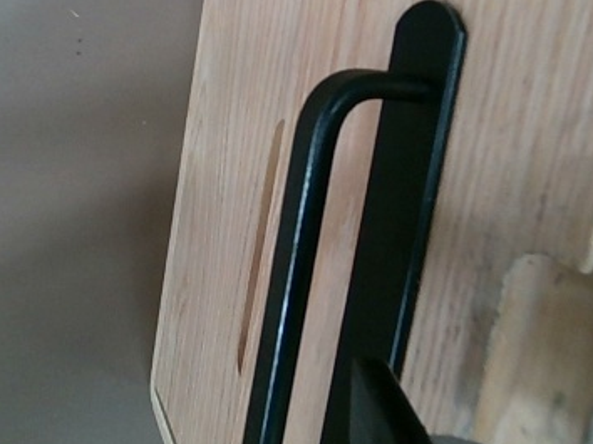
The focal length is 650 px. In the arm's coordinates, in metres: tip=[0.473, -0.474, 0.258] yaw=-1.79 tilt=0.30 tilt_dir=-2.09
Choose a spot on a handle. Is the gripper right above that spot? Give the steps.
Handle: pixel (307, 267)
Where the gripper would land: (63, 112)
Offset right in the picture ≈ 0.037 m
Offset up in the picture ≈ 0.017 m (as if seen from straight overhead; perspective puts the point's pixel below the landing spot)
Picture right, in the arm's axes = (cos(yaw), sin(yaw)) = (cos(-1.79), sin(-1.79)) = (-0.217, -0.976)
Picture up, in the arm's axes = (-sin(yaw), cos(yaw)) = (0.976, -0.217)
Move = offset right × picture right + offset up × picture up = 0.037 × (-0.217, -0.976) + 0.017 × (0.976, -0.217) = (0.009, -0.040) m
New position = tip + move = (0.473, -0.474) + (0.009, -0.040) = (0.482, -0.514) m
Length of the move = √(0.009² + (-0.040)²) = 0.041 m
Lined up (within 0.02 m)? 0.041 ≥ 0.02, so no
